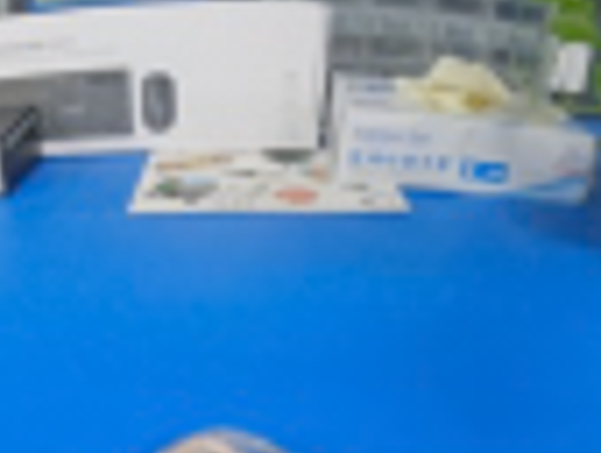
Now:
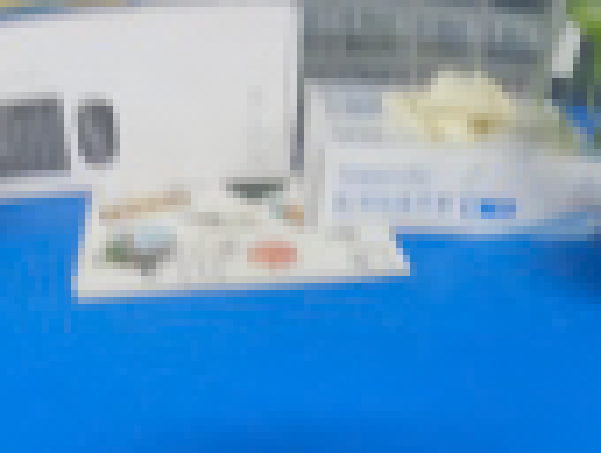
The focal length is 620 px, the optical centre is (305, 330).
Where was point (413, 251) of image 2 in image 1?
[417, 202]
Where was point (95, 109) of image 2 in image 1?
[158, 82]
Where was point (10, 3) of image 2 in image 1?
out of view
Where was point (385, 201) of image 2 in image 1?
[392, 159]
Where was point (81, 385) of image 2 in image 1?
[126, 264]
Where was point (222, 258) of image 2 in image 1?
[253, 196]
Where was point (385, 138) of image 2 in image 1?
[393, 105]
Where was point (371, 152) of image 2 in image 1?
[380, 116]
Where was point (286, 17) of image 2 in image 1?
[317, 14]
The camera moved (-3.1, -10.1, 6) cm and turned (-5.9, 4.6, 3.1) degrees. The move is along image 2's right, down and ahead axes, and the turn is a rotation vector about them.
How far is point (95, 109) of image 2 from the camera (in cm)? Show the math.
In image 1: (158, 82)
Lens distortion: too large to triangulate
Depth ≈ 41.2 cm
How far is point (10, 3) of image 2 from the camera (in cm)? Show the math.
In image 1: out of view, so can't triangulate
Depth ≈ 34.6 cm
